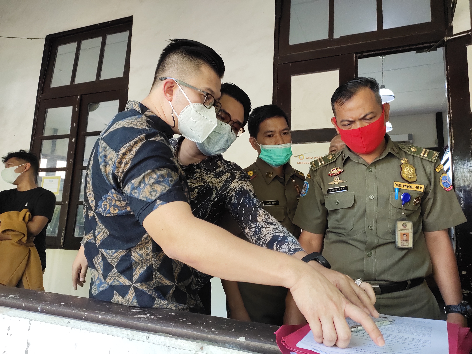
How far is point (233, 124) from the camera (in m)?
1.240
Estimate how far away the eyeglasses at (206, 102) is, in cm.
101.0
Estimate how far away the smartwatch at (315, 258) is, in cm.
85.0
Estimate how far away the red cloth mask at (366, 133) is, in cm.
109.0
